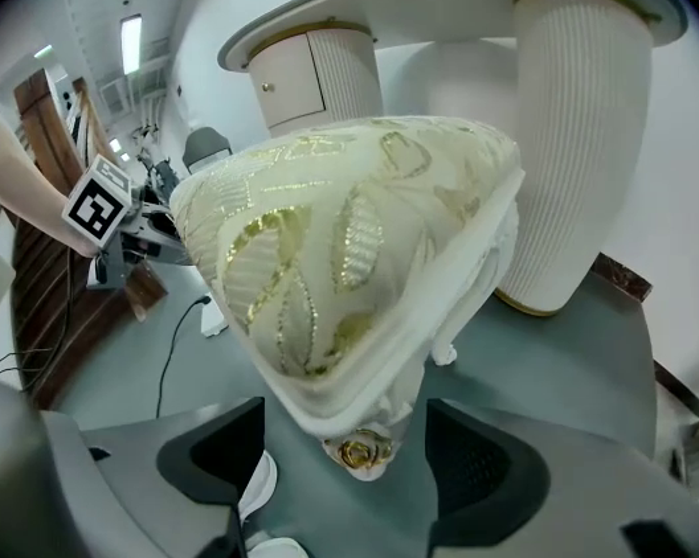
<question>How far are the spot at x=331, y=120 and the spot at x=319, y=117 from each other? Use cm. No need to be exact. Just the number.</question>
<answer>3</answer>
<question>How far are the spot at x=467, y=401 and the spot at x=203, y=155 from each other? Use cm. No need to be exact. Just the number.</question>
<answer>253</answer>
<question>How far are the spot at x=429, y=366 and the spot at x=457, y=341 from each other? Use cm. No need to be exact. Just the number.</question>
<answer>9</answer>
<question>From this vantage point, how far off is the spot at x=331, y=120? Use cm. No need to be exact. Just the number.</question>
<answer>48</answer>
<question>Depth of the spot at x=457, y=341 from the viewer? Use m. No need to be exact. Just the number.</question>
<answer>0.41</answer>
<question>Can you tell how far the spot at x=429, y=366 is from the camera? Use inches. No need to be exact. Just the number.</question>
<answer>15</answer>
